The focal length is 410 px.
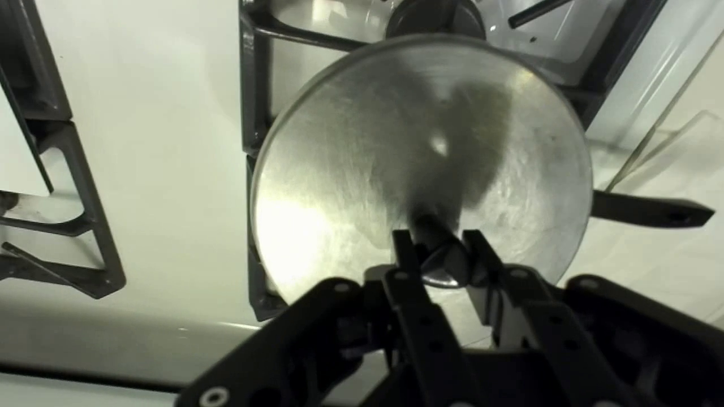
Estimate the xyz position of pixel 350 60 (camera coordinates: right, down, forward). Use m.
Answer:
(-0.005, -0.057, 0.162)

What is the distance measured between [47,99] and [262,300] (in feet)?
0.912

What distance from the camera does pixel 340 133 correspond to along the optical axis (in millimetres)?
168

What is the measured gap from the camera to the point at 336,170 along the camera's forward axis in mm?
173

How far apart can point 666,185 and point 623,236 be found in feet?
0.204

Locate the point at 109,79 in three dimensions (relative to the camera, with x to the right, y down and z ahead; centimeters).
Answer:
(-19.7, -9.8, 32.0)

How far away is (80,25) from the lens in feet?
0.966

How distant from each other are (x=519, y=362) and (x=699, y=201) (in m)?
0.358

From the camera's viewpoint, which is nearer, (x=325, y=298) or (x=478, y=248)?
(x=325, y=298)

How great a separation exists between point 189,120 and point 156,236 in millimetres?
158

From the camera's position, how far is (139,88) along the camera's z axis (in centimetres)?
32.3

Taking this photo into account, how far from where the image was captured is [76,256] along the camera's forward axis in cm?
45.6

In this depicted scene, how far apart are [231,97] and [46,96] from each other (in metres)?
0.145

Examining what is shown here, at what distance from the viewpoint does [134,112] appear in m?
0.337

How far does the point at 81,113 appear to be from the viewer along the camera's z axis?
1.122 feet

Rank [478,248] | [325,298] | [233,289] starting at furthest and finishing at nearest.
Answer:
[233,289]
[478,248]
[325,298]

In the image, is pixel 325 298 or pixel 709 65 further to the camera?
pixel 709 65

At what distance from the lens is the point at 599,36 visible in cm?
28.4

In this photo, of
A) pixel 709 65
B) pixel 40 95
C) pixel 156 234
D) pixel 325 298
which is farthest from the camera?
pixel 156 234

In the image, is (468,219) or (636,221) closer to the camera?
(468,219)

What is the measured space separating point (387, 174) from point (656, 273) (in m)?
0.377

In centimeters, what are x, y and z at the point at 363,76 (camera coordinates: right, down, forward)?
(-0.1, -5.0, 16.2)

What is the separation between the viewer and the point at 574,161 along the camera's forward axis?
0.179m
